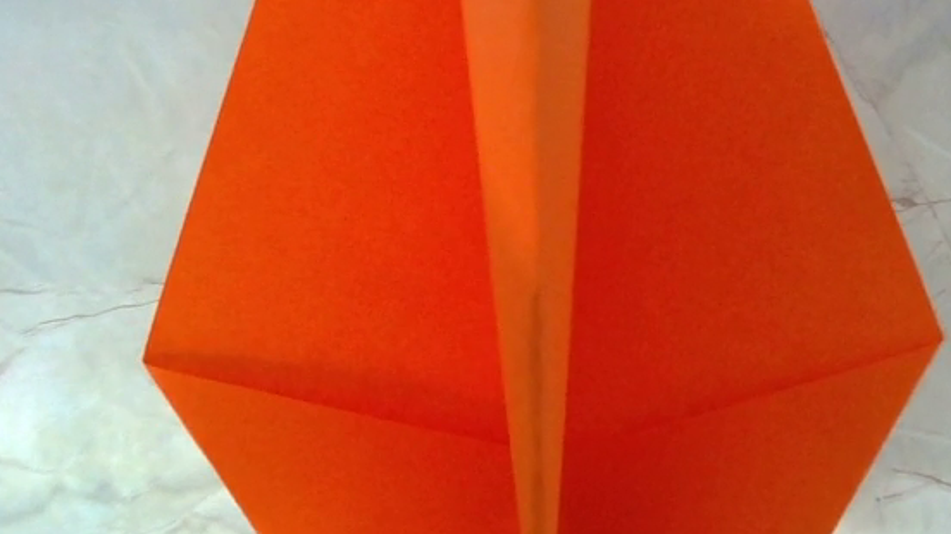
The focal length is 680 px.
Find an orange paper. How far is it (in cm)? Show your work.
Location: (634, 324)
Edges: (166, 291), (922, 291)
Size in pixels = 922 − 166 = 756 px
Actual size ≈ 12.2 cm
Distance = focal length × actual size / size in pixels = 680 × 12.2 / 756 = 11.0 cm
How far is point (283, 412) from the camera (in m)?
0.111
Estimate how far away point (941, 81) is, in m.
0.100
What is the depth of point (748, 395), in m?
0.105
